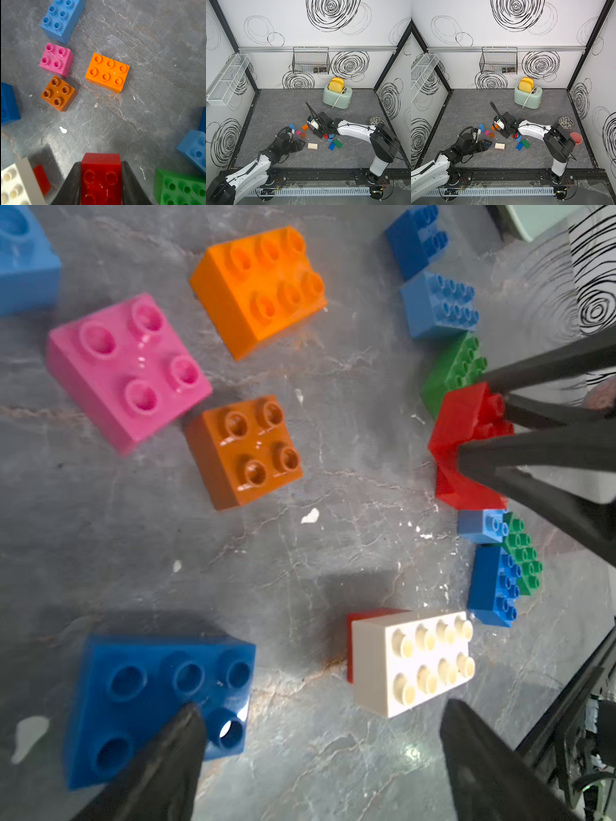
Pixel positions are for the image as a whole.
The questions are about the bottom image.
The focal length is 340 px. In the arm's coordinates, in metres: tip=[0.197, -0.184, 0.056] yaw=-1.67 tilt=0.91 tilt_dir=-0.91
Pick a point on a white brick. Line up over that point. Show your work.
White brick: at (413, 664)
Spot straight below the gripper: (233, 669)
Offset right in the image ~ 0.060 m
Offset up in the image ~ -0.002 m
Image right, in the arm's axes = (cos(yaw), sin(yaw)) = (cos(-1.67), sin(-1.67)) = (-0.099, -0.995)
Image up, in the arm's axes = (-sin(yaw), cos(yaw)) = (0.995, -0.099)
Move = offset right * image right + offset up * image up = 0.060 * (-0.099, -0.995) + (-0.002) * (0.995, -0.099) = (-0.008, -0.060) m
Target = tip + move = (0.197, -0.184) + (-0.008, -0.060) = (0.189, -0.244) m
Length of the move = sqrt((-0.008)**2 + (-0.060)**2) = 0.061 m
Already lined up (within 0.02 m)? 0.061 >= 0.02, so no
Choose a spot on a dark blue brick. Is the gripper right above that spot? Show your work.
Dark blue brick: at (152, 685)
Spot straight below the gripper: (233, 669)
Offset right in the image ~ -0.035 m
Offset up in the image ~ 0.007 m (measured parallel to the ground, though from here the point appears below the landing spot)
Image right, in the arm's axes = (cos(yaw), sin(yaw)) = (cos(-1.67), sin(-1.67)) = (-0.099, -0.995)
Image up, in the arm's axes = (-sin(yaw), cos(yaw)) = (0.995, -0.099)
Move = offset right * image right + offset up * image up = -0.035 * (-0.099, -0.995) + 0.007 * (0.995, -0.099) = (0.010, 0.034) m
Target = tip + move = (0.197, -0.184) + (0.010, 0.034) = (0.207, -0.150) m
Length of the move = sqrt(0.010**2 + 0.034**2) = 0.035 m
Lined up (within 0.02 m)? 0.035 >= 0.02, so no
